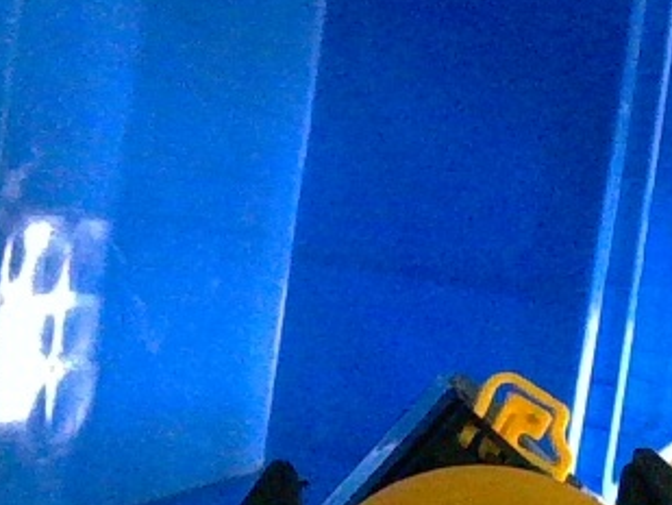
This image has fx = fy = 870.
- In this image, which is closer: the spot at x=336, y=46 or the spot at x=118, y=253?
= spot at x=118, y=253
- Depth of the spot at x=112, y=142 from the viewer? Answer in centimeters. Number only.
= 38.1
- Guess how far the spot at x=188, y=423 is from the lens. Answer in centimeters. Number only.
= 44.4
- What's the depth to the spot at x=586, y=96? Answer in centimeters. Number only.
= 43.7
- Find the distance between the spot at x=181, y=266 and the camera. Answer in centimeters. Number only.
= 42.8
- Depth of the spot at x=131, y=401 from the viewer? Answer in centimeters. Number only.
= 40.8
